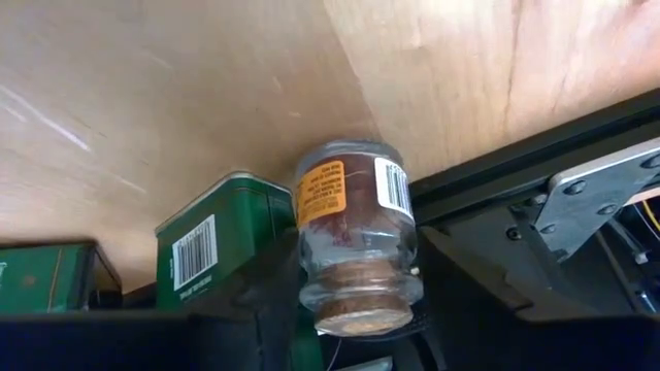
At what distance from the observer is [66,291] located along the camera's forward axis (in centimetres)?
12.6

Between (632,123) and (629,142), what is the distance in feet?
0.037

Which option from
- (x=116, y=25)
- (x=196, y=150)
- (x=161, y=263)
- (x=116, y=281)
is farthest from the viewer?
(x=116, y=281)

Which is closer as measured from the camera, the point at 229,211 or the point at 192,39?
the point at 192,39

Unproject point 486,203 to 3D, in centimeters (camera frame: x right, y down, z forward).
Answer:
(6.9, 0.8, 14.6)

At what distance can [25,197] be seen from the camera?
10.9cm

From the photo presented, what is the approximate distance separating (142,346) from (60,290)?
0.401 ft

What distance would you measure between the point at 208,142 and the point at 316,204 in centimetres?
4.0

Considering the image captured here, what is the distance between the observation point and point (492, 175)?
5.77 inches

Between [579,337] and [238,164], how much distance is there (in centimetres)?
10.3

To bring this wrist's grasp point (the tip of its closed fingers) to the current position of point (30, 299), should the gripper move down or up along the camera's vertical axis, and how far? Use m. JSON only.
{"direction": "down", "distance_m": 0.023}

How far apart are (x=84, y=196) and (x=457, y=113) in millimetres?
136

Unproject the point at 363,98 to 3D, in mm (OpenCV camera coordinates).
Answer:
(11, -28, 106)

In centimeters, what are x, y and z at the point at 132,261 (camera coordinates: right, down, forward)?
(-9.5, 3.6, 16.1)

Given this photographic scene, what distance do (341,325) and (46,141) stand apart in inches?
3.83

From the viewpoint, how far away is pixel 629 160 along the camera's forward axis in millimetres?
132

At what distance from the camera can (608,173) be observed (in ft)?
0.451

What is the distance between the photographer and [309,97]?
0.101 metres

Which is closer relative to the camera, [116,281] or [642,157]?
[642,157]

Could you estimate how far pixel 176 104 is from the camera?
0.092 metres

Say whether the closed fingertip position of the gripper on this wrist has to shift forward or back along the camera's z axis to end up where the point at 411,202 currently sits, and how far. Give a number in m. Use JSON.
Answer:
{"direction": "forward", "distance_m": 0.044}

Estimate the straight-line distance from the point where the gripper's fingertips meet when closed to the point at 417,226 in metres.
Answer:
0.051

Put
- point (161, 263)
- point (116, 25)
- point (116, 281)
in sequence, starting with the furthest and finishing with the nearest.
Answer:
1. point (116, 281)
2. point (161, 263)
3. point (116, 25)

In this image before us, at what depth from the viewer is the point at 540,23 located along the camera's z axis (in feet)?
0.316

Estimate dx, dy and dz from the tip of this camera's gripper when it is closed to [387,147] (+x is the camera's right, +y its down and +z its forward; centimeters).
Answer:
(1.0, -3.2, 0.6)

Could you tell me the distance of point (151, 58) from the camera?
80mm

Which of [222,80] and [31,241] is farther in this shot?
[31,241]
